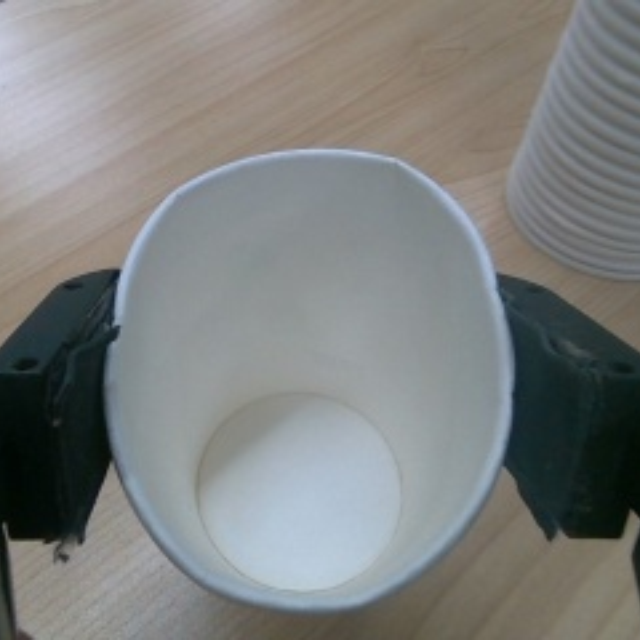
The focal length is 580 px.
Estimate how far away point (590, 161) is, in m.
0.174
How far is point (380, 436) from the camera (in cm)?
14.5
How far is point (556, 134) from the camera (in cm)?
18.3
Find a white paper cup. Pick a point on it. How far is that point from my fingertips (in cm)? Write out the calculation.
Where the fingertips would meet: pixel (313, 353), depth ≈ 11.2 cm
White paper cup: pixel (310, 380), depth ≈ 15.4 cm
Forward = object depth - fingertip depth = 15.4 - 11.2 = 4.2 cm
Right of the fingertips ≈ 0.3 cm
Down from the fingertips ≈ 1.0 cm
Distance = sqrt(forward^2 + right^2 + down^2) = sqrt(4.2^2 + 0.3^2 + 1.0^2) = 4.3 cm
